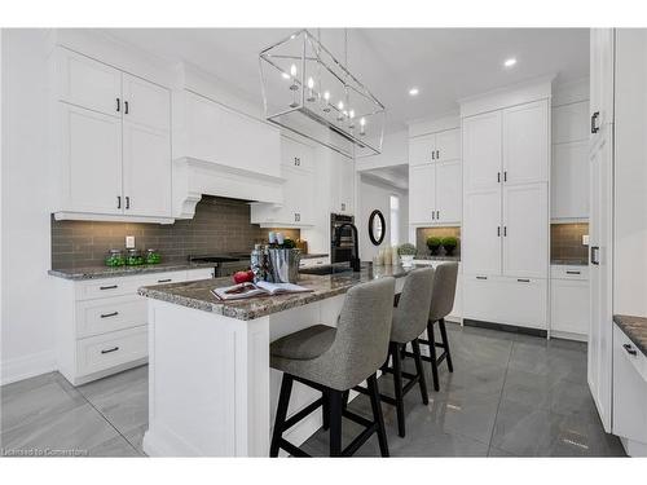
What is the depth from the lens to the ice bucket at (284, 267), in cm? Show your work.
Opposite edges: (284, 248), (284, 282)
Actual size across the line of sight ≈ 18.1 cm
Size in pixels = 282 - 248 = 34 px
Focal length ≈ 310 px
Depth = focal length × actual size / size in pixels = 310 × 18.1 / 34 = 165.0 cm
